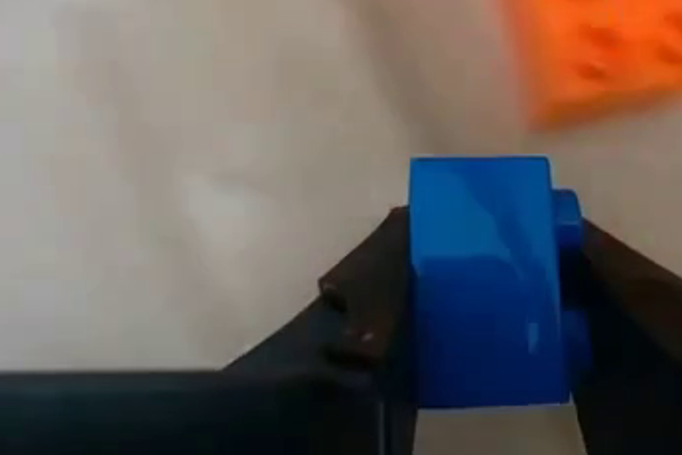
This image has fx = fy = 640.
Teleop here, how wide is the blue block seen at (485, 278) so I can set the jaws?
a: 39 millimetres
b: 83 millimetres
c: 19 millimetres
c

Work out how long the blue block seen at (485, 278) is.
a: 60 millimetres
b: 31 millimetres
b

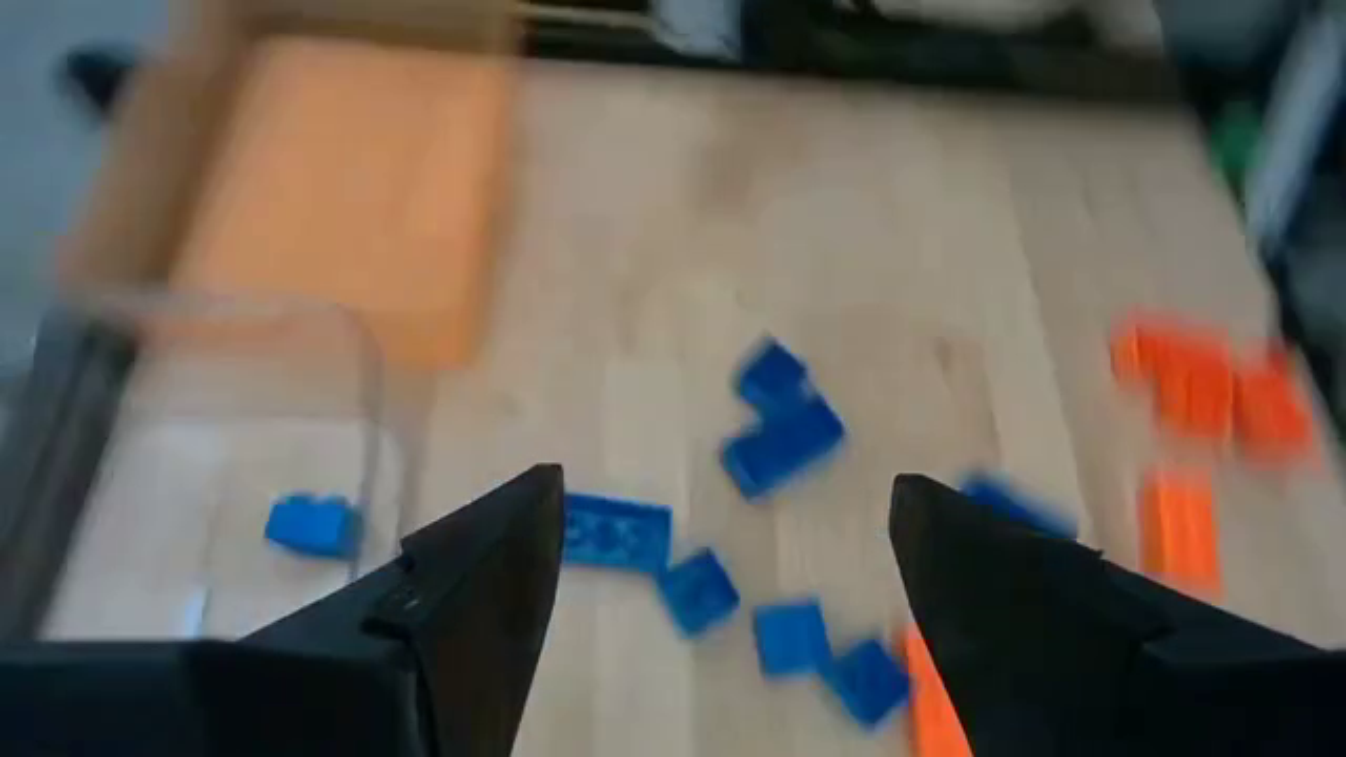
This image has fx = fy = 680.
Teleop here, how wide is the orange bin seen at (345, 179) so I can set the jaws?
a: 102 millimetres
b: 174 millimetres
c: 60 millimetres
d: 35 millimetres
b

